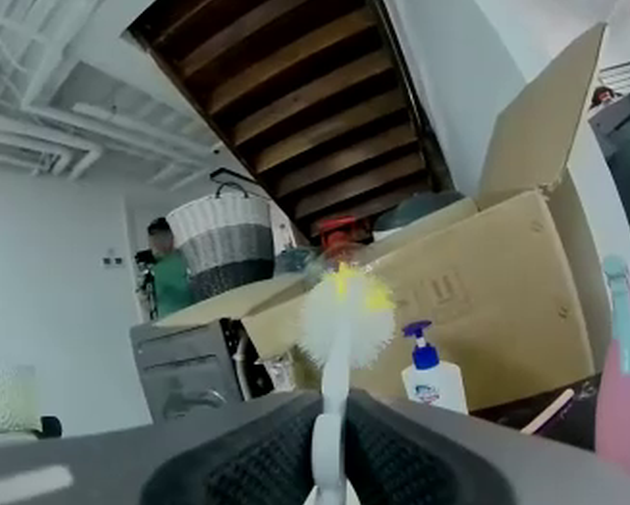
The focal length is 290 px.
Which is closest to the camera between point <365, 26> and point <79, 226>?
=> point <365, 26>
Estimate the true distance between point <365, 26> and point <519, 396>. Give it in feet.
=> approximately 5.8 ft
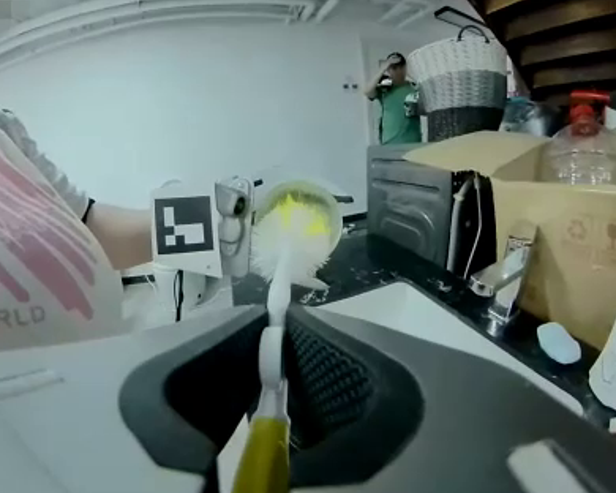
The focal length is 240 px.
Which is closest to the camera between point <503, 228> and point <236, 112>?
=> point <503, 228>
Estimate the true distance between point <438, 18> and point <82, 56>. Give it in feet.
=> approximately 12.0 ft
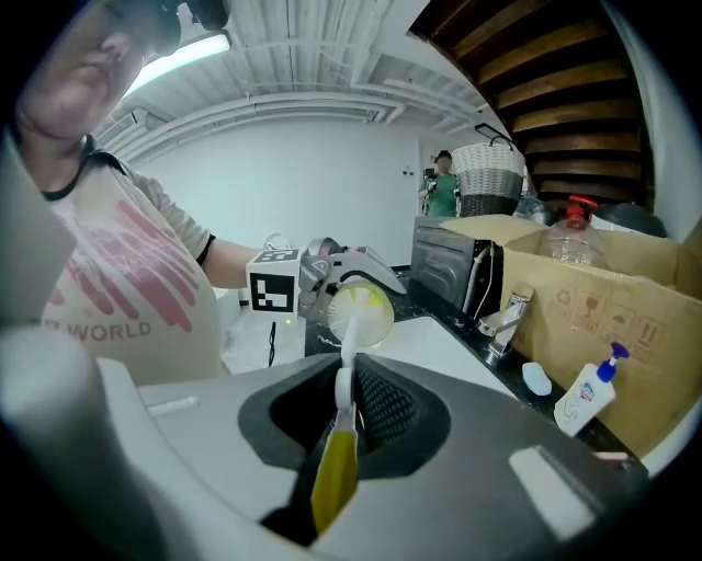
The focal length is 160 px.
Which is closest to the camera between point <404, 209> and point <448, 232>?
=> point <448, 232>
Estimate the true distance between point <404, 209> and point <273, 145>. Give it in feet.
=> approximately 6.3 ft
